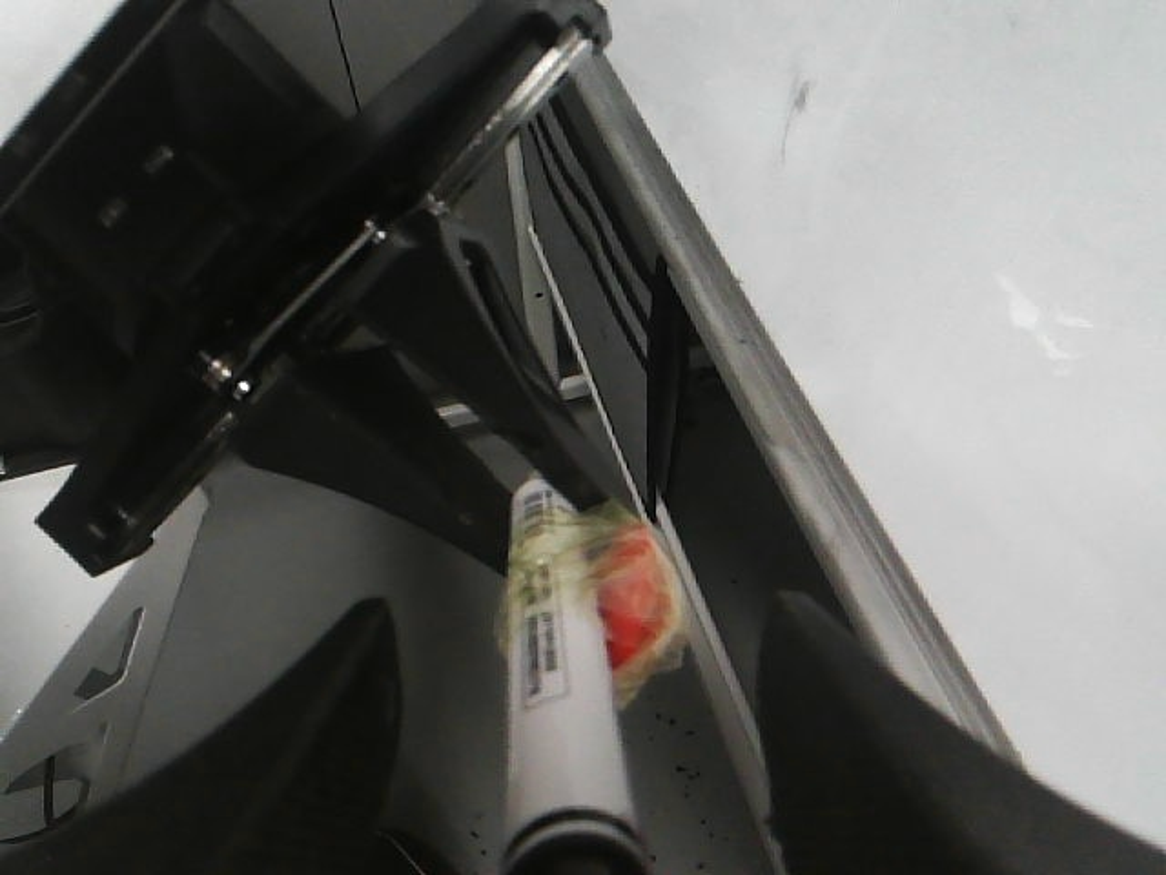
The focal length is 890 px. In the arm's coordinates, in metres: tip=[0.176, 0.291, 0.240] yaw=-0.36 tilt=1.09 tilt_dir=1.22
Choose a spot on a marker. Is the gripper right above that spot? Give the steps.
Marker: pixel (563, 711)
Going straight down, the gripper lands at: (595, 662)
Gap right in the picture ≈ -0.004 m
Gap up in the picture ≈ -0.008 m
Picture right, in the arm's axes = (cos(yaw), sin(yaw)) = (cos(-0.36), sin(-0.36)) = (0.936, -0.352)
Picture up, in the arm's axes = (-sin(yaw), cos(yaw)) = (0.352, 0.936)
Move = gap right * picture right + gap up * picture up = -0.004 * (0.936, -0.352) + (-0.008) * (0.352, 0.936) = (-0.007, -0.006) m
Goal = tip + move = (0.176, 0.291) + (-0.007, -0.006) = (0.169, 0.285) m
Distance to move = sqrt((-0.007)^2 + (-0.006)^2) = 0.009 m
Lined up (within 0.02 m)? 0.009 < 0.02, so yes
